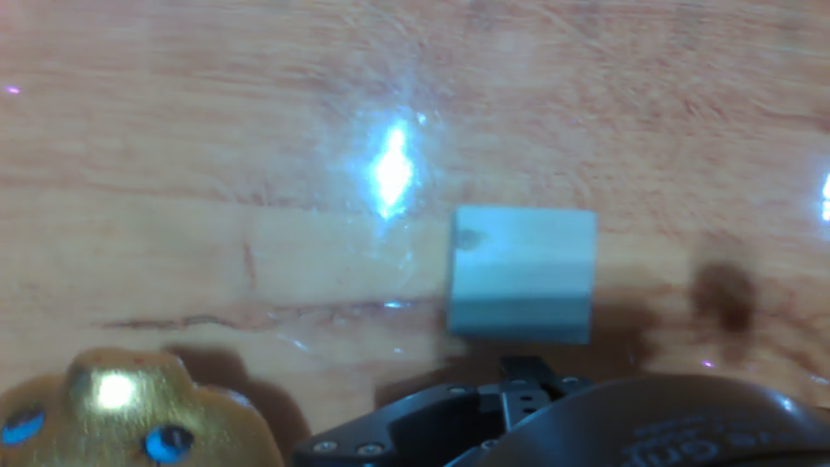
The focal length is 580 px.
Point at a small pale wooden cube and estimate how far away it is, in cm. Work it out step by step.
Pixel: (523, 247)
Opposite edges: (453, 270), (592, 278)
Apparent size = √((592 − 453)² + (278 − 270)²) = 139 px
Real size ≈ 6.2 cm
Distance = focal length × real size ÷ apparent size = 580 × 6.2 ÷ 139 = 25.9 cm
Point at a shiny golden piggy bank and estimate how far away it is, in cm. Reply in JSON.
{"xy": [119, 414], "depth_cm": 17.9}
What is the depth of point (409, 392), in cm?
25.9
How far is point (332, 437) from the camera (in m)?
0.112
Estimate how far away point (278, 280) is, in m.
0.258
